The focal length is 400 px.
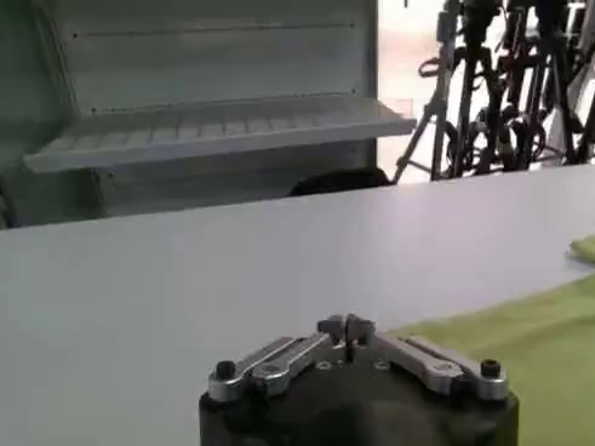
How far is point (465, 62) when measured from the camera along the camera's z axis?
1.133 metres

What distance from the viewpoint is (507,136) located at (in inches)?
49.85

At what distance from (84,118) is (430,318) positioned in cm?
118.6

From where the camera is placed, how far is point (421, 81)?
135.7 cm

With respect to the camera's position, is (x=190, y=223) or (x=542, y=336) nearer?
(x=542, y=336)

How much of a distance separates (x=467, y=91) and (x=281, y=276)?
102.5cm

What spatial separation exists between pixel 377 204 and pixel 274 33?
0.928 meters

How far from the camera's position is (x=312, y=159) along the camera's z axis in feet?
4.374

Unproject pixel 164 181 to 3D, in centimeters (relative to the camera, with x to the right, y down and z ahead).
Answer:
(-41.4, -13.0, 127.6)

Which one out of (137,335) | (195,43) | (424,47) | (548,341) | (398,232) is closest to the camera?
(548,341)

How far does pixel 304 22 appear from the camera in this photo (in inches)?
46.84

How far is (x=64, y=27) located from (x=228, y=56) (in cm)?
42.5

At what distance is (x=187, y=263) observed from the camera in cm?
36.5

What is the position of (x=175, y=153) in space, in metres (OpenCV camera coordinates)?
(-0.278, -0.159, 0.932)

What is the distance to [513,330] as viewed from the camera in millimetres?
265

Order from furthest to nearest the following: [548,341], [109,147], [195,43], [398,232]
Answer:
[195,43]
[109,147]
[398,232]
[548,341]

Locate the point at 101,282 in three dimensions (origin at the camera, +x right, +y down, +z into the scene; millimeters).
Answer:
(-165, 51, 345)

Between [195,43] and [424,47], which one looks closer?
[195,43]

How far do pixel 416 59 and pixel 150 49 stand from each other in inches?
32.95

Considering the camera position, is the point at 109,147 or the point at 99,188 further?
the point at 99,188

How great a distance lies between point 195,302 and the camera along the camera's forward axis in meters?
0.315

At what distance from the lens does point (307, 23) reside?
1.192 metres

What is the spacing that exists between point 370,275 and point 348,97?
1029mm
